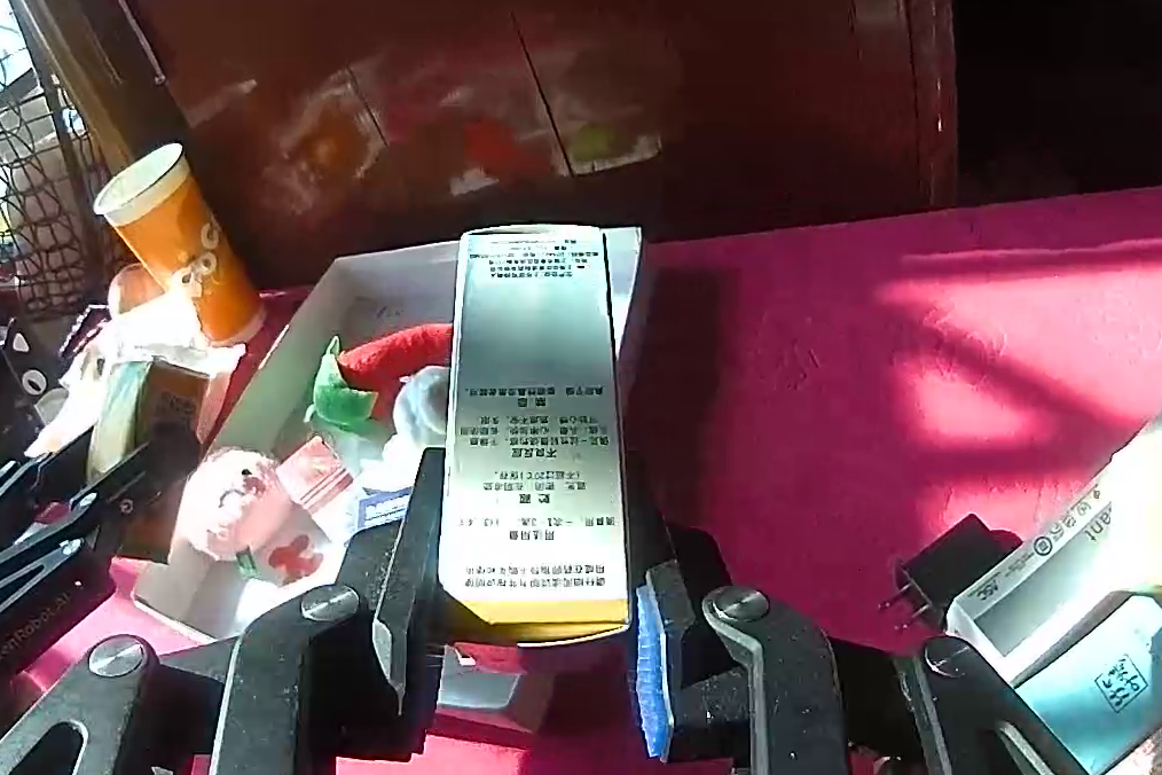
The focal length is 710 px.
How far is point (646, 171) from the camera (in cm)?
45.7
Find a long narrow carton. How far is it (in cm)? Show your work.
Position in the image: (539, 425)
Endpoints: (447, 431), (620, 434)
Size in pixels = √((620 − 447)² + (434 − 431)²) = 173 px
Physical size ≈ 2.5 cm
Depth = focal length × physical size ÷ size in pixels = 710 × 2.5 ÷ 173 = 10.3 cm
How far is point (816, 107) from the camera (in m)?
0.393
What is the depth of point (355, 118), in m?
0.480
